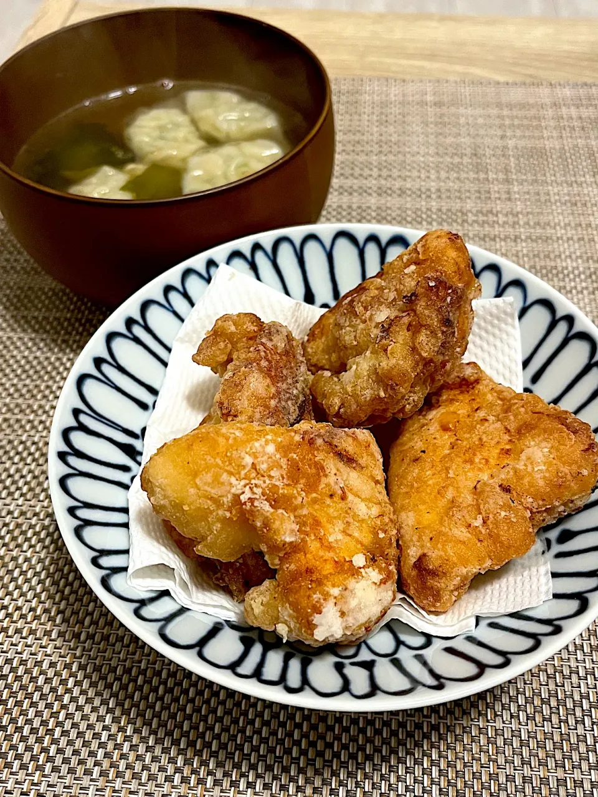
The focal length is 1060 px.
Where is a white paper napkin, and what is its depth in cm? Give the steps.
Location: (197, 403)
Opposite edges: (152, 415), (541, 540)
Apparent size = √((541 - 152)² + (540 - 415)²) = 409 px
Real size ≈ 13.7 cm
Distance from the camera = focal length × real size / apparent size = 1060 × 13.7 / 409 = 35.5 cm
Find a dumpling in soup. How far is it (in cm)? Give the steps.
Location: (228, 164)
Opposite edges: (182, 179), (280, 147)
Apparent size = √((280 - 182)² + (179 - 147)²) = 103 px
Real size ≈ 4.0 cm
Distance from the camera = focal length × real size / apparent size = 1060 × 4.0 / 103 = 41.2 cm
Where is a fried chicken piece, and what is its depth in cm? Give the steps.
Location: (287, 520)
Opposite edges: (177, 438), (392, 601)
Apparent size = √((392 - 177)² + (601 - 438)²) = 270 px
Real size ≈ 7.7 cm
Distance from the camera = focal length × real size / apparent size = 1060 × 7.7 / 270 = 30.2 cm
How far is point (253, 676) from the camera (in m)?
0.294
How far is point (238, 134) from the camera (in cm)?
42.3
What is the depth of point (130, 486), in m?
0.338
